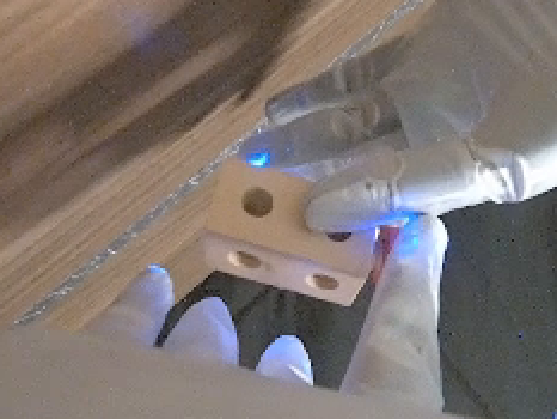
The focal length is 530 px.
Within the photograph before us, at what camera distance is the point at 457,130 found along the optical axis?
0.21m

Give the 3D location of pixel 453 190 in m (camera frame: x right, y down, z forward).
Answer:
(0.059, -0.005, 0.175)

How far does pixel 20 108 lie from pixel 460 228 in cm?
57.1

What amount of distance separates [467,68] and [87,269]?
0.24m

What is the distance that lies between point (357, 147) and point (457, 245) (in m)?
0.45

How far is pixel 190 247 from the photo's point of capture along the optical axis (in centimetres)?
47.3

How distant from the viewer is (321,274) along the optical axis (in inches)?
7.51

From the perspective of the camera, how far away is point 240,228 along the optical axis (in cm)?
18.8

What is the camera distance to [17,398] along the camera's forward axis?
0.217ft

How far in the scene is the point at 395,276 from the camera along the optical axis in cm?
13.3

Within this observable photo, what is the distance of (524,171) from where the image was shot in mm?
170

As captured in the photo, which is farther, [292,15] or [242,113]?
[242,113]

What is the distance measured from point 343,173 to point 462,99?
2.48 inches

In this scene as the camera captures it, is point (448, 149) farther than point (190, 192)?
No

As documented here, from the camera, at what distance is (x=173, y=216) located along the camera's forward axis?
0.38m

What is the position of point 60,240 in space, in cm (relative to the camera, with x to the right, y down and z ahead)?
(-11.0, 1.6, 28.3)

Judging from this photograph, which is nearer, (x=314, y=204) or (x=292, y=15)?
(x=314, y=204)

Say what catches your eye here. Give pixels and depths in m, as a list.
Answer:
- block [280, 233]: 0.189 m
